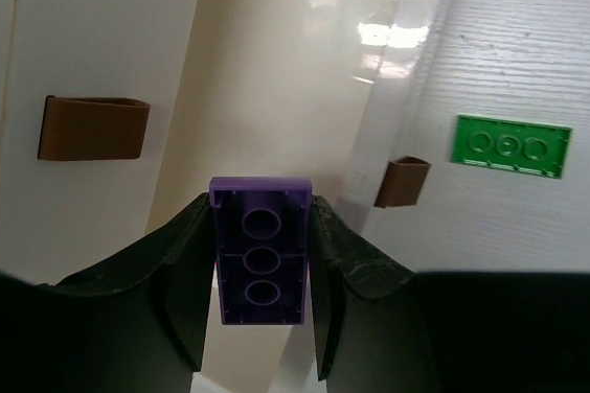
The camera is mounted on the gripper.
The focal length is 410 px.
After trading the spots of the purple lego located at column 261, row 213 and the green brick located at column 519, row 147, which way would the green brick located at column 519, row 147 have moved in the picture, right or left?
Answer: Left
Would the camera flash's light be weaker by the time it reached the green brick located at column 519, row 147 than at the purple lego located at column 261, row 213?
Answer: Yes
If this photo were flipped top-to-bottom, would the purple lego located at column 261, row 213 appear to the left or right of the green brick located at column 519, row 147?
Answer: Left
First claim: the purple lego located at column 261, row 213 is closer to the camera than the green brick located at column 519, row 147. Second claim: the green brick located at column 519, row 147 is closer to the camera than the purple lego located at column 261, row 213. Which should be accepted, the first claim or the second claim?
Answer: The first claim
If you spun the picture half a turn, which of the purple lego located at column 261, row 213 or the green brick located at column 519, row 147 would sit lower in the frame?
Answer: The green brick
